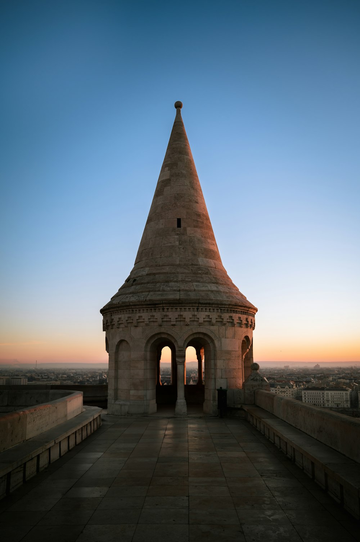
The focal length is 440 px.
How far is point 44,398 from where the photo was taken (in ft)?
45.9

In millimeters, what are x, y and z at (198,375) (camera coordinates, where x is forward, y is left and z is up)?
(22672, -964, -5323)

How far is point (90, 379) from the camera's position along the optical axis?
55.5m

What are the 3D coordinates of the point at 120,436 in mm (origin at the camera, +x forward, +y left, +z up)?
(11812, 1573, -4389)

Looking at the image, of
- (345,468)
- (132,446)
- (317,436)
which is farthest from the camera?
(132,446)

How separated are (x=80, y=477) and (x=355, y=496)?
4.49 m

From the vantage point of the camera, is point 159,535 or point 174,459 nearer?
point 159,535

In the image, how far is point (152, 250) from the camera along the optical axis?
18375 mm

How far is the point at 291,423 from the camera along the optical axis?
10.2 m

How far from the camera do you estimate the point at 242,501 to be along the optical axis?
6.43 metres

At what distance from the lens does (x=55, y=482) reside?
7316 millimetres

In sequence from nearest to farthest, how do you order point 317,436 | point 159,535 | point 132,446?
point 159,535 < point 317,436 < point 132,446

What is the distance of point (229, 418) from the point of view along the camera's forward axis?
15.2 metres

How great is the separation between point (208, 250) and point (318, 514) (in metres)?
13.4

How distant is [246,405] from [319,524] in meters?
9.47

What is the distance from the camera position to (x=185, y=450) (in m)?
9.98

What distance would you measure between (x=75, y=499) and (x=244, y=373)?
1345cm

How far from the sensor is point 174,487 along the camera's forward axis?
7.13 m

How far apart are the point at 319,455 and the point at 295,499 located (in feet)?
2.94

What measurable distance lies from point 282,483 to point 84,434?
5811 millimetres

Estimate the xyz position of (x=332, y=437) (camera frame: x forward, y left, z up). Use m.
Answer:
(7.48, -2.56, -2.81)

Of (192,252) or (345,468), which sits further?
(192,252)
